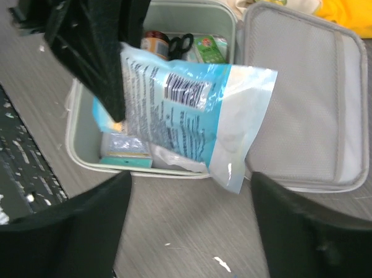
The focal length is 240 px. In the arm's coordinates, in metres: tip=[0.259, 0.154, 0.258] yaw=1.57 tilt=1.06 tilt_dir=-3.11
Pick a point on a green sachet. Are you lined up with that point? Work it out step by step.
Green sachet: at (210, 49)
Spot straight below the gripper: (202, 186)
Gap right in the image ≈ 0.016 m
Gap up in the image ≈ 0.209 m
Image right, in the arm's axes = (cos(yaw), sin(yaw)) = (cos(1.57), sin(1.57)) = (0.001, 1.000)
Image up, in the arm's axes = (-sin(yaw), cos(yaw)) = (-1.000, 0.001)
Move = gap right · image right + gap up · image up = 0.016 · (0.001, 1.000) + 0.209 · (-1.000, 0.001) = (-0.209, 0.016) m
Goal = tip + move = (0.259, 0.154) + (-0.209, 0.016) = (0.050, 0.170) m
Distance to move = √((-0.209)² + 0.016²) = 0.210 m
Lined up (within 0.02 m)? 0.210 ≥ 0.02, so no
